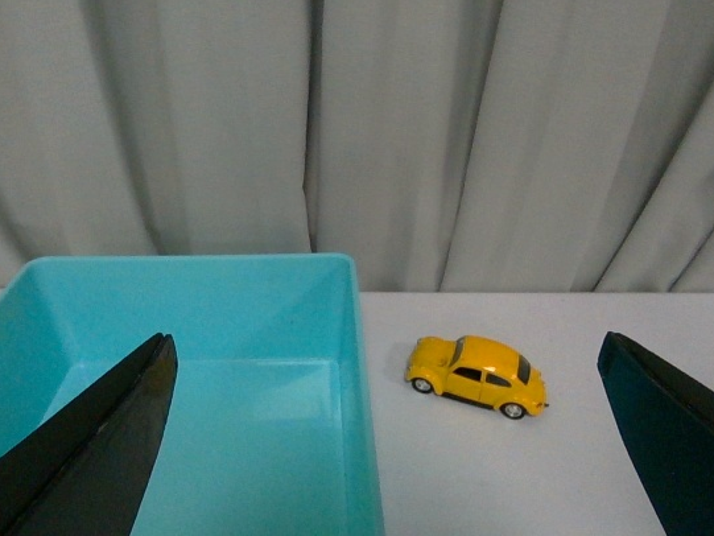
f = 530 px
Q1. How much left-right adjustment before the fingers are lined up with the toy at <479, 375>? Roughly is fine. Tell me briefly.
A1. 10 centimeters to the right to line up with the toy at <479, 375>.

Q2. Still short of the teal box at <357, 338> after the jaws advance 10 centimeters straight ahead? Reply YES or NO.
A2. YES

Q3. How far ahead of the fingertips is the toy at <479, 375>, measured along the gripper's pointing direction? Roughly is fine. Tell me briefly.
A3. 21 centimeters from the fingertips.

